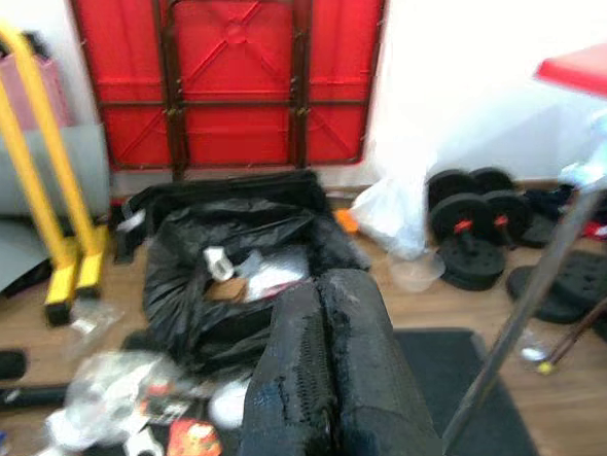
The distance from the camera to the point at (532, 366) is 1.087 m.
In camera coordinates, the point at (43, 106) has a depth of 0.980 m.
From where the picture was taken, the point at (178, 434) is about 0.870 m away.
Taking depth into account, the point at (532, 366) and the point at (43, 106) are 1.384 m apart.
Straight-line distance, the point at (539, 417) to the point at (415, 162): 0.801 m.
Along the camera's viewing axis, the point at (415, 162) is 1.390 m out.
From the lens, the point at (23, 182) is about 1.027 m away.
